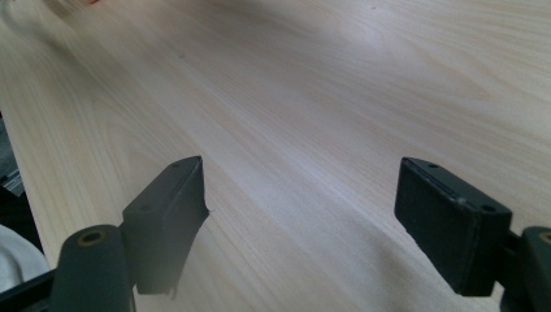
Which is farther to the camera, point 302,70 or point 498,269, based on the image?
point 302,70

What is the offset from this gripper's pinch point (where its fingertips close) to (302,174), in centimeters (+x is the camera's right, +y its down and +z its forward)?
(0.6, 0.4, 4.2)

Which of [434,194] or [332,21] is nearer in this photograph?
[434,194]

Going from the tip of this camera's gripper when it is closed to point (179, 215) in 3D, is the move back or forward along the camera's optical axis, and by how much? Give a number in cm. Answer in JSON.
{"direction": "back", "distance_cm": 3.9}

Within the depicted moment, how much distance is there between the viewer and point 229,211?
0.153 m

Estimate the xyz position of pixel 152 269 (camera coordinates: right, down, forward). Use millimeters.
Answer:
(-29, 27, 66)

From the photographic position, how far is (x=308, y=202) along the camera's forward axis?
14.5 centimetres

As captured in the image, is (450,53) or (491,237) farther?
(450,53)

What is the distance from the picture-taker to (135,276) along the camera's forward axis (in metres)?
0.066

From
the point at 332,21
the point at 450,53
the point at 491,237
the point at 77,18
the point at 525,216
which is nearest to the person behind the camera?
the point at 491,237

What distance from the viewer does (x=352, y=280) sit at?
0.122 meters

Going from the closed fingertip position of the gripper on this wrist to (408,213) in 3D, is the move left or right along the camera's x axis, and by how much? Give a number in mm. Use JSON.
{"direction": "right", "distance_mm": 34}

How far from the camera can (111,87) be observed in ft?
0.790

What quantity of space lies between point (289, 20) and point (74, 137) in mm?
194

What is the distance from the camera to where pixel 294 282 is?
0.126 meters

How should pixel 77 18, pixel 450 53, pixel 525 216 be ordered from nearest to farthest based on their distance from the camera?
pixel 525 216
pixel 450 53
pixel 77 18

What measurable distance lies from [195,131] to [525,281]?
0.570 feet

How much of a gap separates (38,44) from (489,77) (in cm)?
43.3

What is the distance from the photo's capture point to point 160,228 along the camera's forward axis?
0.207ft

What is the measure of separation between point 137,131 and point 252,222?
11.7cm

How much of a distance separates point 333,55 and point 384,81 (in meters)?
0.043

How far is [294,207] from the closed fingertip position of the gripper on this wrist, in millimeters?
39

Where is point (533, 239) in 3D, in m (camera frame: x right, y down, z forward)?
(0.055, 0.018, 0.060)

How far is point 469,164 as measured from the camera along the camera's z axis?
0.138 metres

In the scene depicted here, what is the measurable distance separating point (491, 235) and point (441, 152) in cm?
8.8

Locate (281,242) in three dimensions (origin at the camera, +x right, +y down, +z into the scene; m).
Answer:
(0.003, 0.042, 0.137)

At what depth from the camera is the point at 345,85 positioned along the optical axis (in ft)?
0.601
